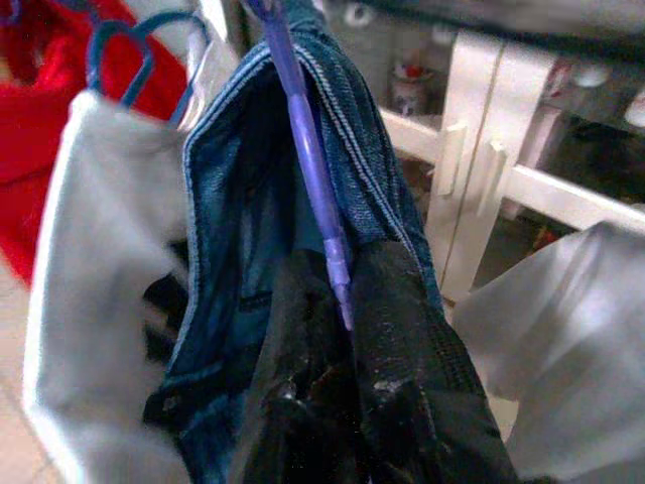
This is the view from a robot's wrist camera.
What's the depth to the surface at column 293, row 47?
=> 8.1 cm
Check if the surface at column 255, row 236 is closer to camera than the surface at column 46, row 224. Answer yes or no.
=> yes
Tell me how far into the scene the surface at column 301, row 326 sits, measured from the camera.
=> 6.7 cm
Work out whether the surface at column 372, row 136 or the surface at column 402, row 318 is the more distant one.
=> the surface at column 372, row 136
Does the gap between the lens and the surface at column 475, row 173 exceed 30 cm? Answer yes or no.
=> yes
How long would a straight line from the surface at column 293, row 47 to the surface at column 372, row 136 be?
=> 3.2 cm
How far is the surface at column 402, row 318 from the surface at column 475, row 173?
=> 56.9 cm
